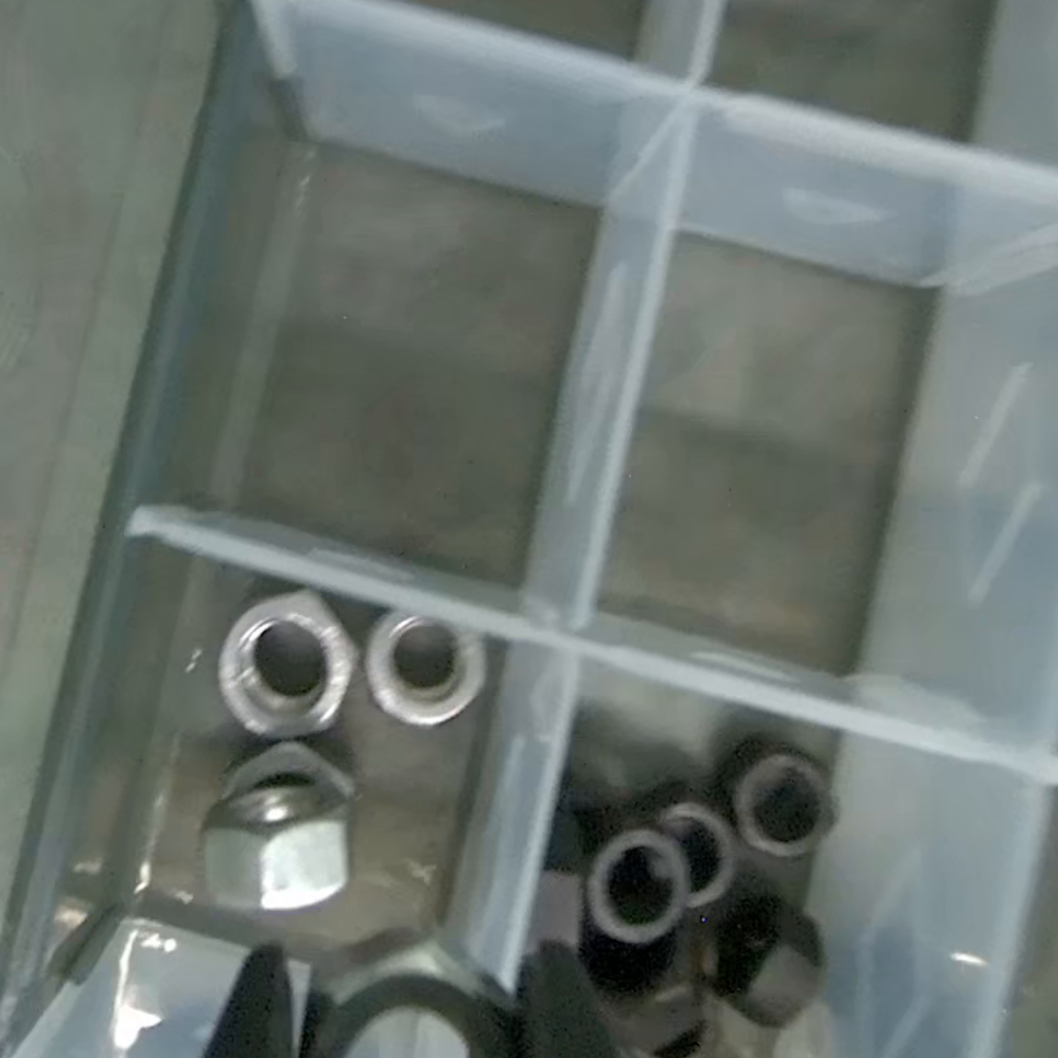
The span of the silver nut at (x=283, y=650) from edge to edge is 0.026 m.
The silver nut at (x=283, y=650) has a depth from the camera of 0.188 m.
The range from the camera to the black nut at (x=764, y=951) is 0.169 m.
